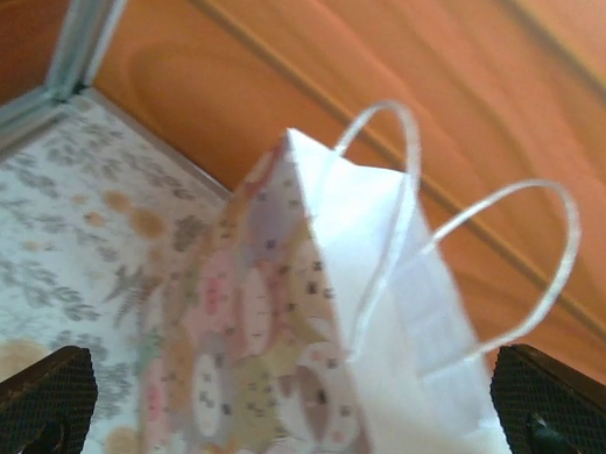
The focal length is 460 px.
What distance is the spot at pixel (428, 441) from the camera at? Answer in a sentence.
The range from the camera to the spot at pixel (428, 441) is 29.3 centimeters.
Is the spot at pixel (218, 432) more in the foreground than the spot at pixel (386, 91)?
yes
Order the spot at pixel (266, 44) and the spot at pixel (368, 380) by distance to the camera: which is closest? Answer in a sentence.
Of the spot at pixel (266, 44) and the spot at pixel (368, 380), nearest the camera position is the spot at pixel (368, 380).
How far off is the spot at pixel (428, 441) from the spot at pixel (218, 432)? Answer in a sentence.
As the crow flies, the spot at pixel (218, 432) to the spot at pixel (428, 441) is 13.2 centimeters.
